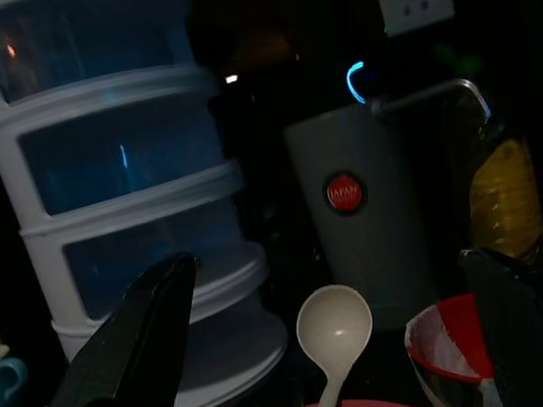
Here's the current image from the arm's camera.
Given the point at (422, 16) and the point at (304, 132), the farther one from the lens is the point at (422, 16).
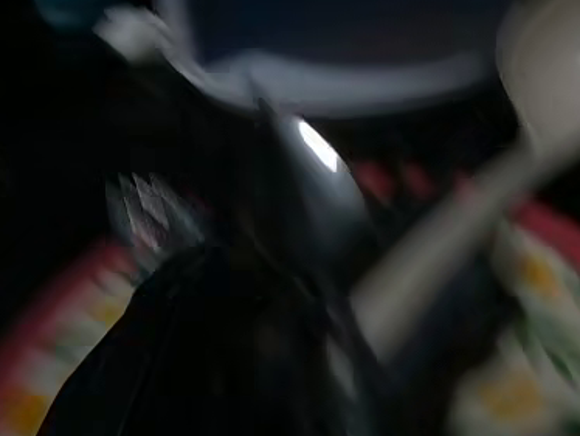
Given the point at (455, 126) and the point at (506, 261), the farther one from the lens is the point at (455, 126).
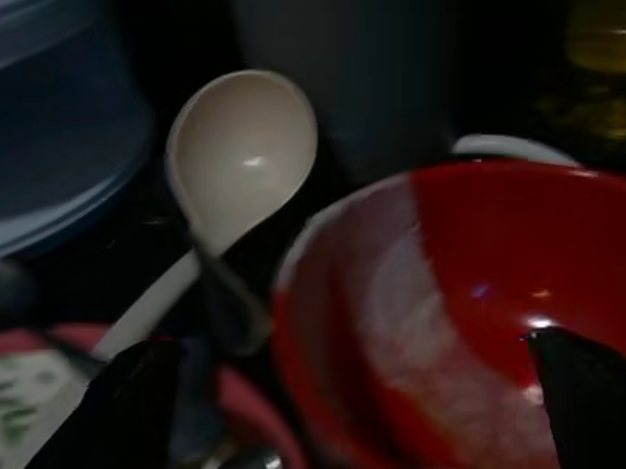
Given the point at (59, 345) and the white spoon @ (243, 154), the farther one from the lens is the white spoon @ (243, 154).
